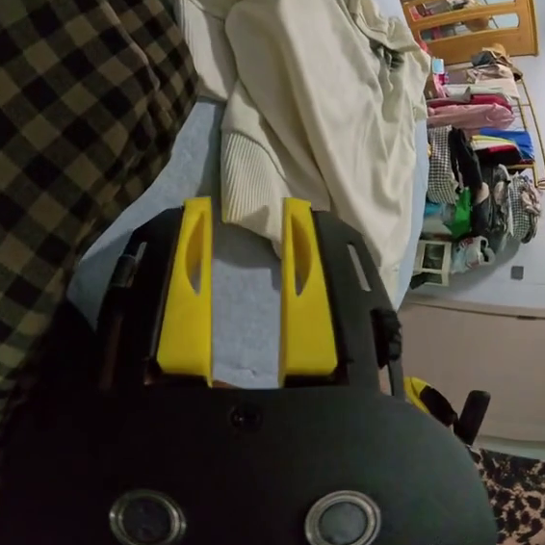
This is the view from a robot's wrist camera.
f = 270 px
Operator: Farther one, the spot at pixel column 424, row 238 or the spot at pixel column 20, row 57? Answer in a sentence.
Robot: The spot at pixel column 424, row 238 is the farther one.
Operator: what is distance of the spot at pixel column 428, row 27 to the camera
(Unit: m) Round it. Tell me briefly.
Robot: Somewhere near 2.2 metres.
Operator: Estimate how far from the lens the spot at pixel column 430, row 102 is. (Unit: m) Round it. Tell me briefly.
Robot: Approximately 2.1 metres.
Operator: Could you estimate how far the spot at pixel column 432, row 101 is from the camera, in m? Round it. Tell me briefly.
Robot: 2.1 metres from the camera.
